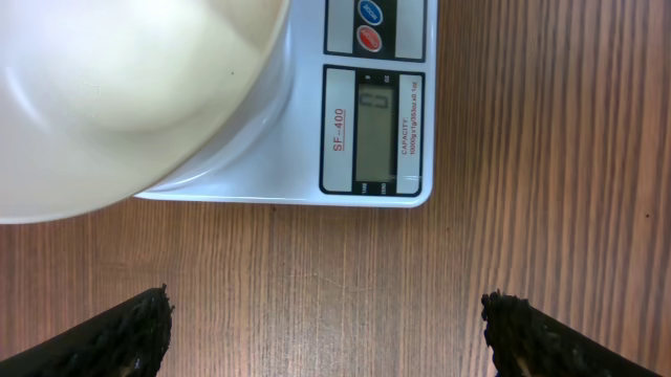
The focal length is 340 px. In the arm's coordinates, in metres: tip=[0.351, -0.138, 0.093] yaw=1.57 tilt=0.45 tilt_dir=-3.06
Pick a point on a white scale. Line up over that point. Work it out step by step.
White scale: pixel (325, 145)
Spot straight below the gripper: (341, 245)
Offset right in the image ~ -0.009 m
Offset up in the image ~ 0.056 m
Image right, in the arm's axes = (cos(yaw), sin(yaw)) = (cos(1.57), sin(1.57)) = (0.001, 1.000)
Image up, in the arm's axes = (-sin(yaw), cos(yaw)) = (-1.000, 0.001)
Move = offset right * image right + offset up * image up = -0.009 * (0.001, 1.000) + 0.056 * (-1.000, 0.001) = (-0.056, -0.009) m
Goal = tip + move = (0.351, -0.138) + (-0.056, -0.009) = (0.295, -0.147) m
Length of the move = sqrt((-0.056)**2 + (-0.009)**2) = 0.057 m
Lined up before moving (within 0.02 m)? 0.057 >= 0.02, so no
